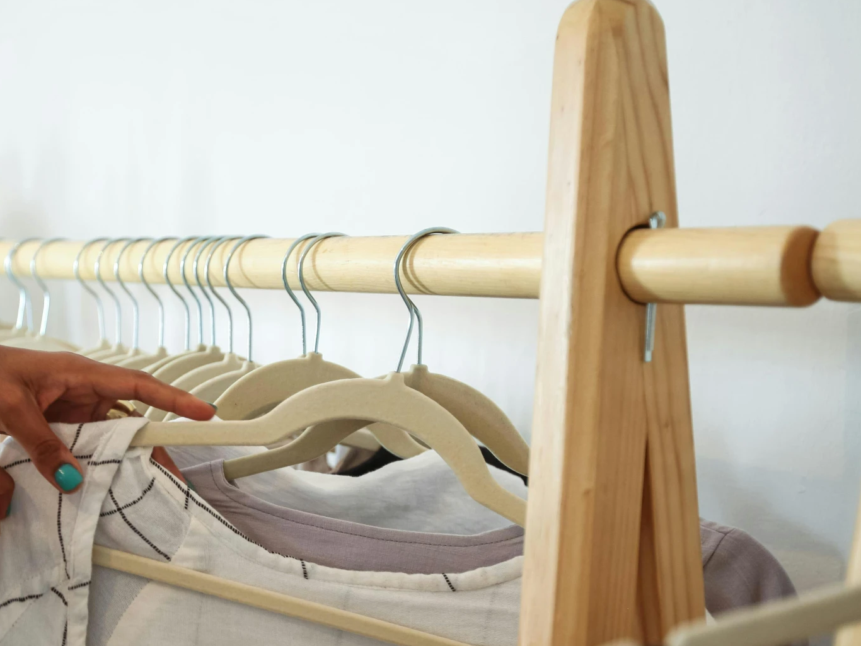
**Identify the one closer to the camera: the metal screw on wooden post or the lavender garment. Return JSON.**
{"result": "metal screw on wooden post"}

